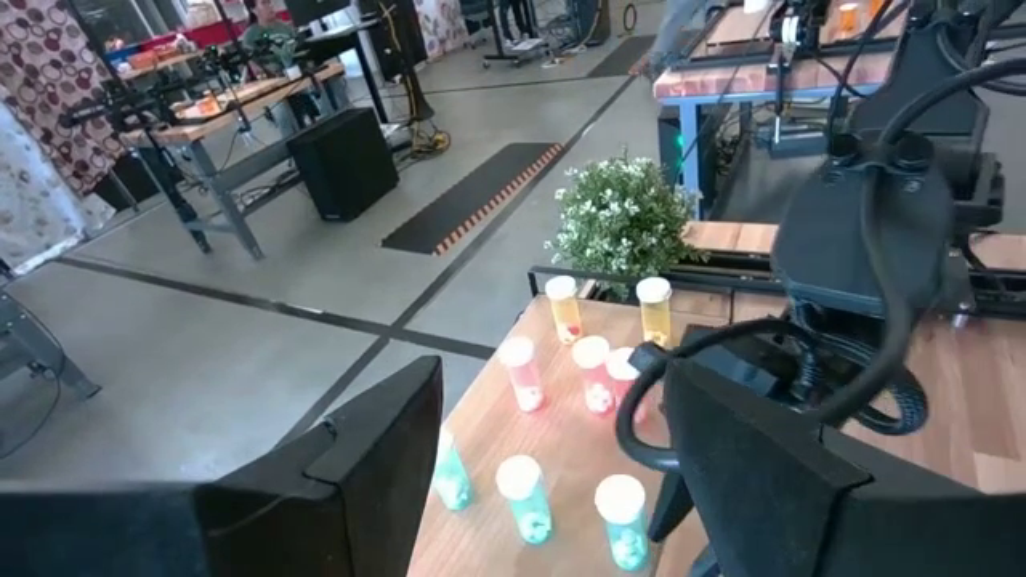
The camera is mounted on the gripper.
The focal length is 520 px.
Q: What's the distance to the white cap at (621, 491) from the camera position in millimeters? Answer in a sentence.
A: The z-distance from the camera to the white cap at (621, 491) is 288 millimeters.
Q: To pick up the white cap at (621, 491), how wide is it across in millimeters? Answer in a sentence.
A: The white cap at (621, 491) measures 26 millimeters across.
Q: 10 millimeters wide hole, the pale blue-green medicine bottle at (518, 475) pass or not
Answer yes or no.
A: No.
